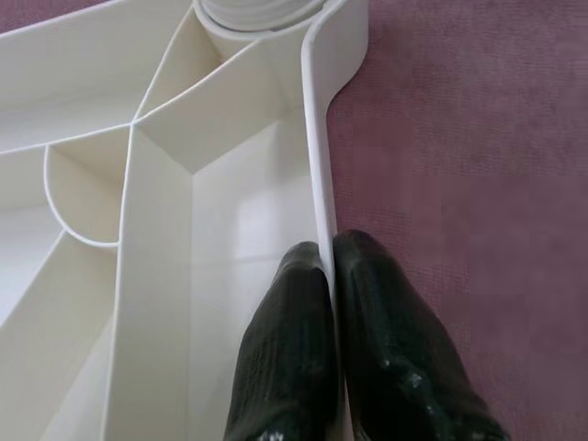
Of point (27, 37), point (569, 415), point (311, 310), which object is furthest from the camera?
point (27, 37)

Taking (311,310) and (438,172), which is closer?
(311,310)

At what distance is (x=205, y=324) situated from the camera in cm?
13.3

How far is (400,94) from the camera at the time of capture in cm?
14.9

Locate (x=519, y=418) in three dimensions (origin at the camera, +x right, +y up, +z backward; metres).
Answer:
(0.060, -0.054, -0.100)

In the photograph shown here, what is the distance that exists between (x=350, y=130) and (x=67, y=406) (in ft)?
0.497

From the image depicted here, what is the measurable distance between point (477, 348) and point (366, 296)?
6.4 centimetres

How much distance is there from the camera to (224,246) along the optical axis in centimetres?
14.4

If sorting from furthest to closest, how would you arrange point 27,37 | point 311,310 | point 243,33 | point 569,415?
point 27,37
point 243,33
point 569,415
point 311,310

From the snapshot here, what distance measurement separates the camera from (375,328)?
0.061 metres

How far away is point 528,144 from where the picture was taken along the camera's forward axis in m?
0.127

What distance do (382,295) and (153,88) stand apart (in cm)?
12.9

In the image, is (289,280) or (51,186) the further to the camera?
(51,186)

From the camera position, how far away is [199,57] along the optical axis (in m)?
0.162

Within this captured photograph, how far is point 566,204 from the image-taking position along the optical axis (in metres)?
0.117

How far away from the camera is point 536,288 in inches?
4.34

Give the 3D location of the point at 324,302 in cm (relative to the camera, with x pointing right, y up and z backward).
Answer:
(0.5, -1.5, -6.8)

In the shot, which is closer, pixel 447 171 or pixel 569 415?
pixel 569 415

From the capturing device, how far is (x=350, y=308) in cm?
6.9

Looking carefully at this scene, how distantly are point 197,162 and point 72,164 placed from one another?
0.164 feet

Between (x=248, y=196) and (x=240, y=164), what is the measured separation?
0.016 metres

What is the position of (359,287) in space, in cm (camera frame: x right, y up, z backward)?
(1.1, -1.2, -6.9)
